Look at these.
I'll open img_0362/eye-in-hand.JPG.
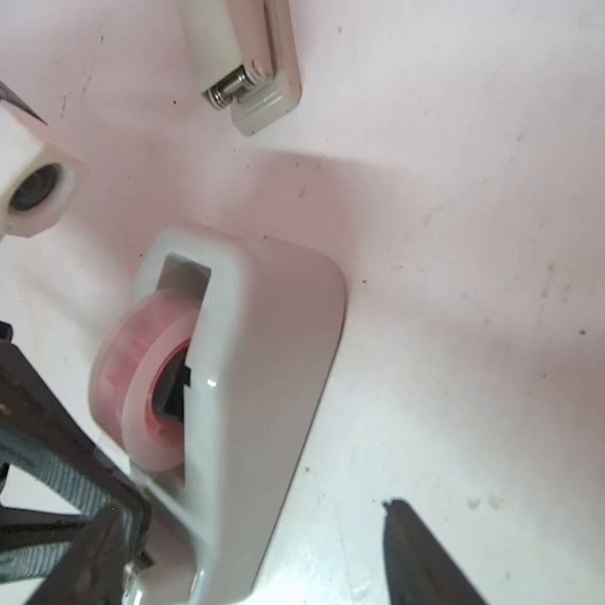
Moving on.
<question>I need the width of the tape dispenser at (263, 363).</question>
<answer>7.4cm</answer>
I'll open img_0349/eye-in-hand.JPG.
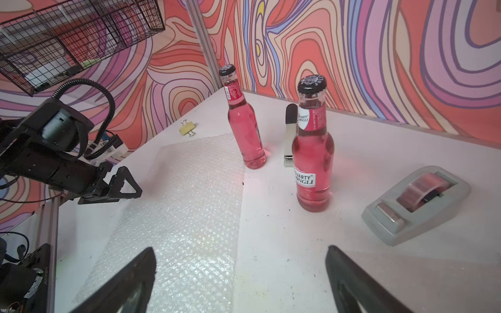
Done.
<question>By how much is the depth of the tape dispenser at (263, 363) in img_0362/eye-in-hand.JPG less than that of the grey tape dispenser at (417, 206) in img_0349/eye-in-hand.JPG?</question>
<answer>9.6cm</answer>
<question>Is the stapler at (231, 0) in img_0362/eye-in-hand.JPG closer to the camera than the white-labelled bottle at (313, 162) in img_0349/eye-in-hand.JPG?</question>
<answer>yep</answer>
